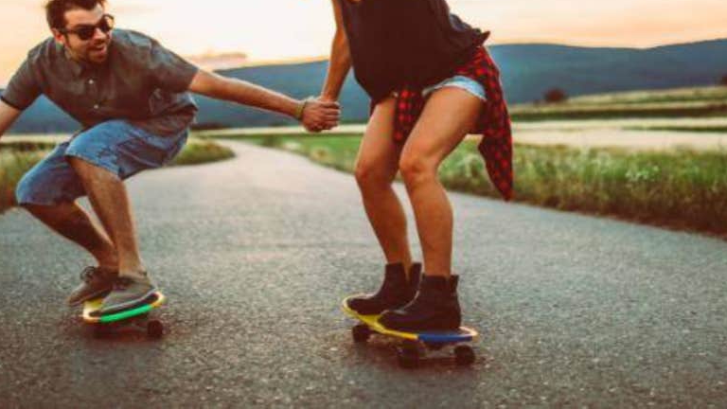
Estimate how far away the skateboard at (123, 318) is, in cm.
449.2
